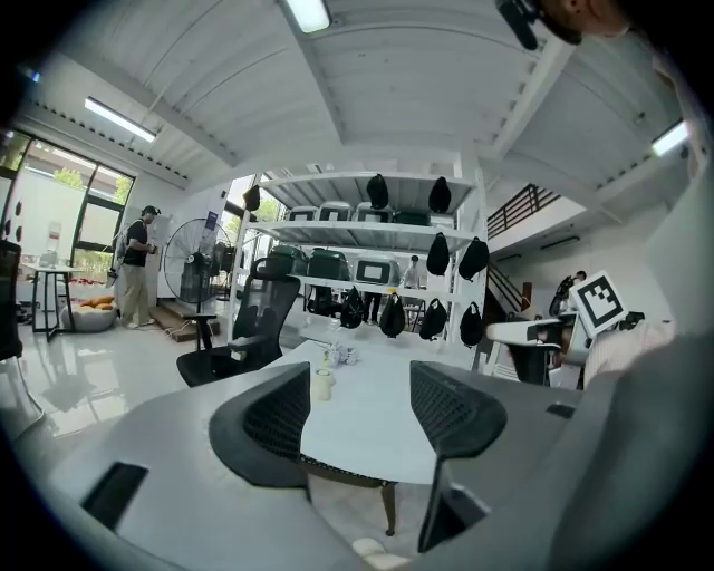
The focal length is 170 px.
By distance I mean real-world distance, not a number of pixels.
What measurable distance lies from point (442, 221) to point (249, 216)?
6.135 ft

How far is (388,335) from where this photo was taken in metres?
1.002

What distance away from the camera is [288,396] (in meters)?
0.067

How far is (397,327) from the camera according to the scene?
97.2cm

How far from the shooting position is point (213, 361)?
73.8 centimetres

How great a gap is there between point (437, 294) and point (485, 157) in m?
1.865

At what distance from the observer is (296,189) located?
1416mm

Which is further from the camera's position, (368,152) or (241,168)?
(241,168)

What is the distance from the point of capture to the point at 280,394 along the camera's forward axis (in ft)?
0.204

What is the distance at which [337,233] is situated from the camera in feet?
4.532

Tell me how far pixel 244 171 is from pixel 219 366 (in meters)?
2.947

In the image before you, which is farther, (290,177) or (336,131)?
(336,131)

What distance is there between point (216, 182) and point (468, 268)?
409.8 centimetres

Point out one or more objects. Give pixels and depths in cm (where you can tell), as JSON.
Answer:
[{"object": "cream fan", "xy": [325, 384], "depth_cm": 46.2}, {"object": "tall standing fan", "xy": [196, 262]}]

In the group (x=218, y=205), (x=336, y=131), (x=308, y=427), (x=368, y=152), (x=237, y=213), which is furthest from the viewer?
(x=237, y=213)

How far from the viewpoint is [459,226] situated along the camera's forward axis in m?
1.490

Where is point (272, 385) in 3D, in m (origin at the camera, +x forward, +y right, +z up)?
(0.061, -0.038, -0.044)

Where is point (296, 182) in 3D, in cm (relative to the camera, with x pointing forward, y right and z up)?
(128.0, -56.0, 87.8)
